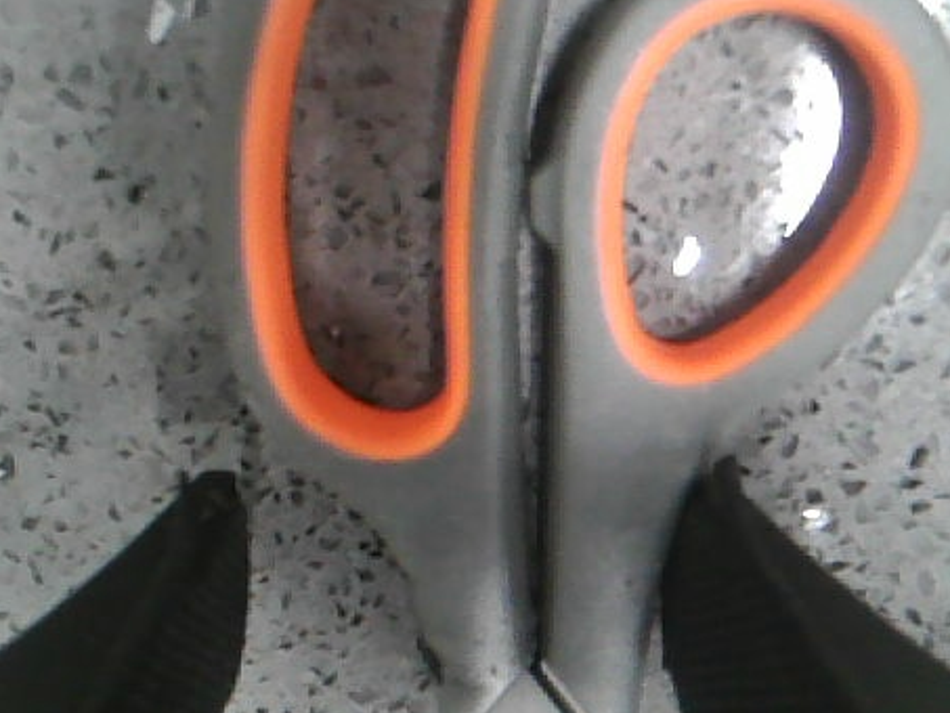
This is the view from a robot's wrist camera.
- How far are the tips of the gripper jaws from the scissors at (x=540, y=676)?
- 23 mm
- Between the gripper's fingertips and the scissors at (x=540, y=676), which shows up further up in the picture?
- the gripper's fingertips
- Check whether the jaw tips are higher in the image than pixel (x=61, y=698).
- yes
